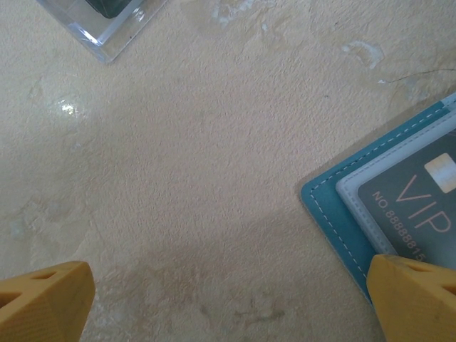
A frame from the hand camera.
Seen from the gripper's frame, the fingertips reach the teal credit card at (385, 201) by moving 0.053 meters right, 0.022 meters up and 0.009 meters forward.
With the gripper as reference, the dark card at (409, 199) sits to the right.
Projected onto the approach axis, the distance from the fingertips to the dark card at (409, 199) comes to 0.008 meters.
The vertical component of the dark card at (409, 199)'s offset from the gripper axis, in the wrist image, is 0.023 meters up.
